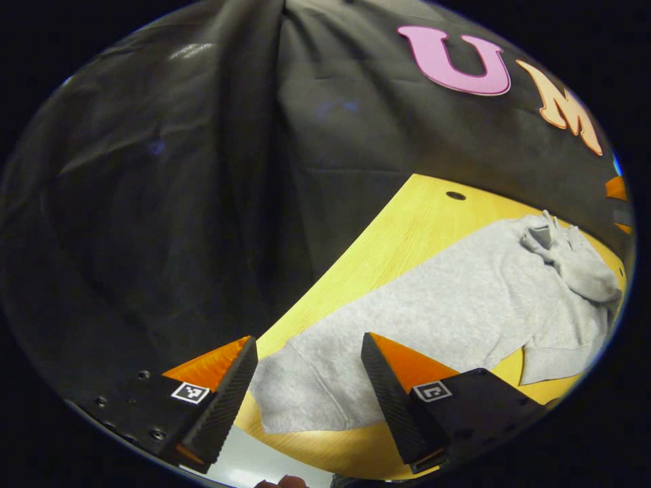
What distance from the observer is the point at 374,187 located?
64.3 cm

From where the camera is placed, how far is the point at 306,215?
2.423 feet

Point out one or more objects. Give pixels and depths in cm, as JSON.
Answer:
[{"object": "table", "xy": [411, 224], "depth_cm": 35.1}]

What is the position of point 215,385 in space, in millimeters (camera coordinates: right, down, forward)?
(-50, 76, 71)

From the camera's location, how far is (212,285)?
407 mm

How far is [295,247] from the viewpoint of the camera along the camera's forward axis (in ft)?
2.449

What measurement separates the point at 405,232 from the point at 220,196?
340 mm

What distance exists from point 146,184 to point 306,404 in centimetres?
38.2

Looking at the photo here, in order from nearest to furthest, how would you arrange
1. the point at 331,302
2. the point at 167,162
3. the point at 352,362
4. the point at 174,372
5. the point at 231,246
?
the point at 174,372
the point at 352,362
the point at 331,302
the point at 167,162
the point at 231,246

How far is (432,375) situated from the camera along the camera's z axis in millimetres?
81

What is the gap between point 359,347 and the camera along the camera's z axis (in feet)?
0.540

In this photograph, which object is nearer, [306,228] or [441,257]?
[441,257]

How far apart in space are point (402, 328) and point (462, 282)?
4.38 inches

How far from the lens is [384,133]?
531 mm

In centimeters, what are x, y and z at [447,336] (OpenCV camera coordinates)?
(12.1, 10.0, 16.9)

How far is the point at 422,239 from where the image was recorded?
1.026 feet

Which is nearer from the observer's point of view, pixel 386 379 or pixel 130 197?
pixel 386 379

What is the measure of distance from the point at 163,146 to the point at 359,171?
1.718ft
